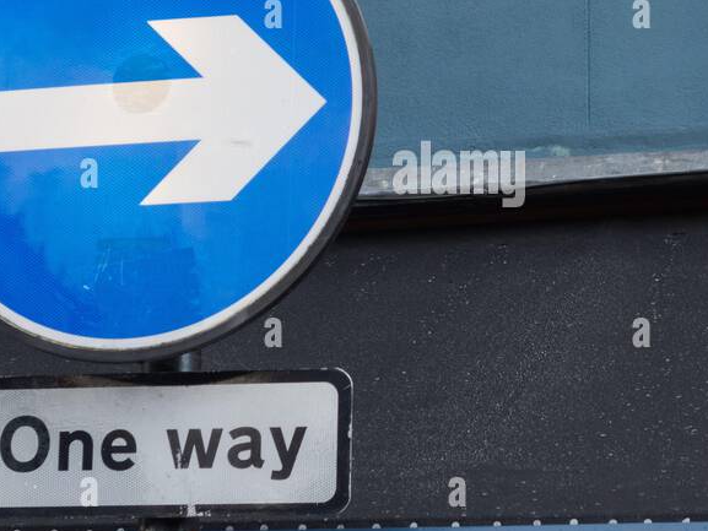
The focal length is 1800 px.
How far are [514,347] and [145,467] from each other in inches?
92.7

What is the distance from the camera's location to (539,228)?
510 centimetres

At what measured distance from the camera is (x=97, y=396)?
9.06ft

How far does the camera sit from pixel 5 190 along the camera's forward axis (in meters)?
2.84

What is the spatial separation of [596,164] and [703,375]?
26.4 inches

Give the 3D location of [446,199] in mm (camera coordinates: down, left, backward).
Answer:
(-189, -262, -5108)

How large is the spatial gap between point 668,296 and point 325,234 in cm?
241

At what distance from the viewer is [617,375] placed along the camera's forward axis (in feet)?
15.8

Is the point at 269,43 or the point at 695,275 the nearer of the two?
the point at 269,43

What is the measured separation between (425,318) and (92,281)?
2.41 meters

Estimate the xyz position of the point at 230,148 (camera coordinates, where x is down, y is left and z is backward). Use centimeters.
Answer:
(-18, 19, -277)

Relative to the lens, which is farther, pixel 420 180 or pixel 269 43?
pixel 420 180

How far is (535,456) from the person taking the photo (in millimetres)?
4764

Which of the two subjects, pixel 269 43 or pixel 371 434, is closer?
pixel 269 43

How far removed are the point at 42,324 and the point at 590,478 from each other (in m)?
2.30

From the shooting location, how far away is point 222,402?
2.71 m

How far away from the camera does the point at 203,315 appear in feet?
8.73

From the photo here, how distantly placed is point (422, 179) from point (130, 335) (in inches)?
107

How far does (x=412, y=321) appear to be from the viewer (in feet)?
16.6

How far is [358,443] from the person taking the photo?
192 inches

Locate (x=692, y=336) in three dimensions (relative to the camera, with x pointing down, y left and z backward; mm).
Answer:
(193, -917, -4830)
